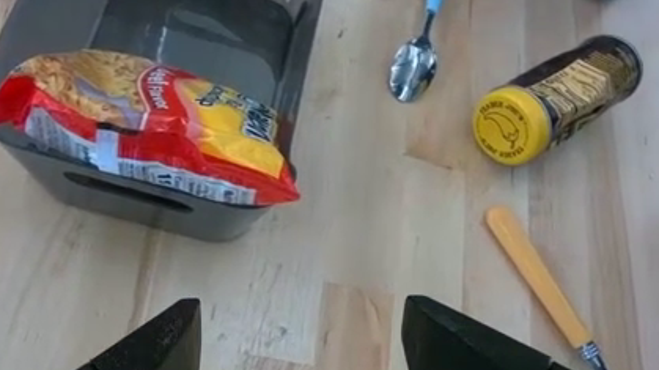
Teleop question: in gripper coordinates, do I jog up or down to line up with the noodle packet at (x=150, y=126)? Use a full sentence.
In the gripper's own frame, pointing straight at the noodle packet at (x=150, y=126) requires the gripper to move up.
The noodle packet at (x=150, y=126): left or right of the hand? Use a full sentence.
With the gripper as reference, the noodle packet at (x=150, y=126) sits to the left.
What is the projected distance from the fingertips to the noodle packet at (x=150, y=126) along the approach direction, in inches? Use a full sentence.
Ignoring sideways offset, the noodle packet at (x=150, y=126) is ahead of the fingertips along the gripper's axis by 3.6 inches.
